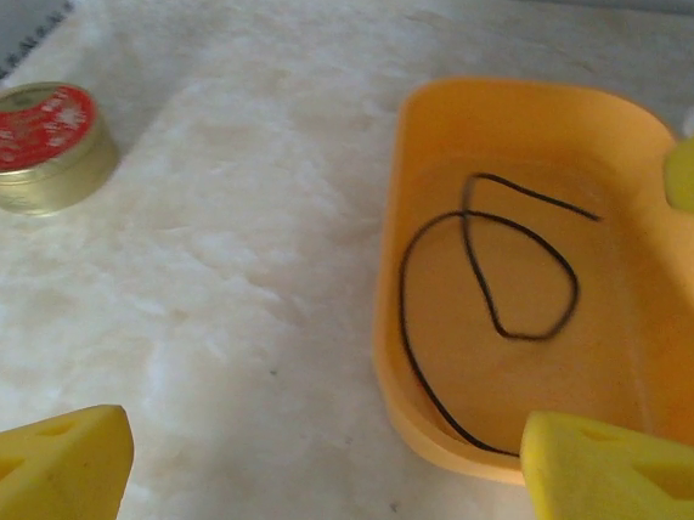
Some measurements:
Tell me the distance between the camera and the orange tray at <428, 123>.
Answer:
32.2 centimetres
Work out which of the tin at <27, 146> and pixel <125, 54> is closer to the camera.
Answer:
The tin at <27, 146>
Ranking pixel <411, 67> and pixel <574, 355> by distance from the camera, which comes out farther?
Answer:
Pixel <411, 67>
what depth is pixel <282, 44> at
Answer:
44.9 centimetres
Taking depth into account, what's the distance between pixel <125, 54> and the tin at <27, 146>?
Answer:
17.8 centimetres
Say how far the orange tray at <428, 123> is from pixel <411, 67>.
Answer:
13.8 centimetres
